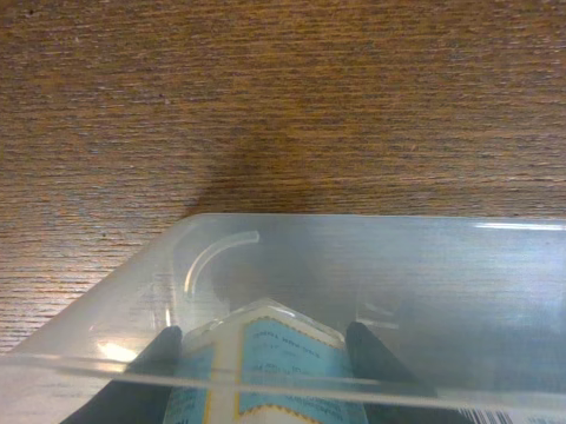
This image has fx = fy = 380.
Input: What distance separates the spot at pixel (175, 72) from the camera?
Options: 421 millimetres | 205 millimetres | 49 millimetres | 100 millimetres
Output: 100 millimetres
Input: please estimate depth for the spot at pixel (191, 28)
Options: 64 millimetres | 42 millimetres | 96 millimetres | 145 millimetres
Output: 96 millimetres
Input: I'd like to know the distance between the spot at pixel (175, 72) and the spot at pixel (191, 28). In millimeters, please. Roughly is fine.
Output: 12 millimetres
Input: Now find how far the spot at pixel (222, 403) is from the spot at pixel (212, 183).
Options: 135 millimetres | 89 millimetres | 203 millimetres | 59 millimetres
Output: 59 millimetres
